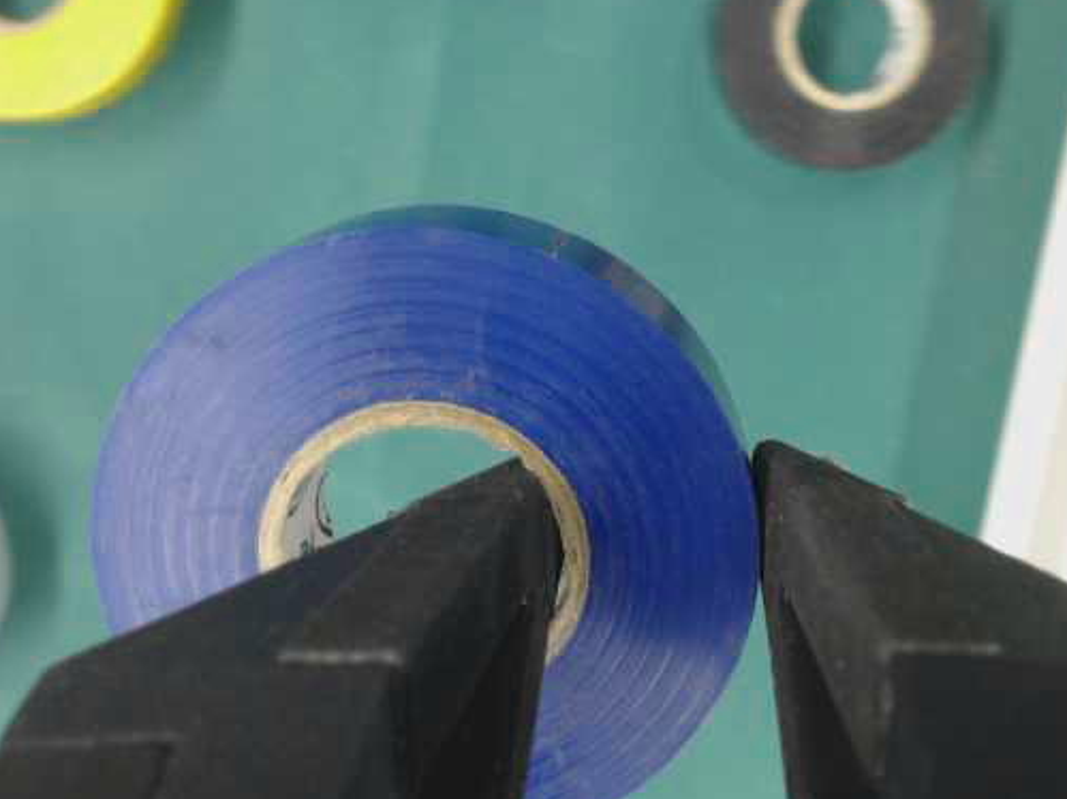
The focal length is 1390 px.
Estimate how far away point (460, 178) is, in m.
0.347
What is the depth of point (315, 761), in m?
0.080
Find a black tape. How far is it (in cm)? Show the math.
Location: (815, 133)
Edge pixels: (717, 36), (984, 36)
Span in pixels = 984 − 717 = 267 px
True span ≈ 6.6 cm
Distance from the camera = focal length × true span ÷ span in pixels = 1390 × 6.6 ÷ 267 = 34.4 cm
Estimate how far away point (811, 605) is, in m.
0.117
